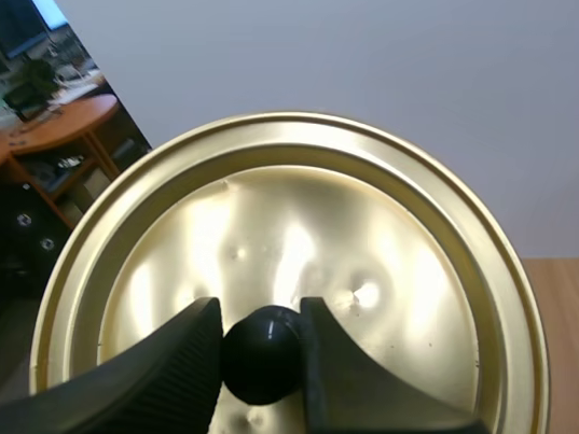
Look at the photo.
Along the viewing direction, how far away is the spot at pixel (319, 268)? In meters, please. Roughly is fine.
Around 0.15 m
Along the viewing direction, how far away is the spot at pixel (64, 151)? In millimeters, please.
Around 2380 mm
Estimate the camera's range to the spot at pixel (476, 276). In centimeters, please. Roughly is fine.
Around 13 cm
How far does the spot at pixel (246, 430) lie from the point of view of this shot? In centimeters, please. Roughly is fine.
Around 14 cm
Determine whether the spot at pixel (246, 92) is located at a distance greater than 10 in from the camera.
Yes
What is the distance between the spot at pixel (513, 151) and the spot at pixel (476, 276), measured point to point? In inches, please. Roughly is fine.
Around 16 in
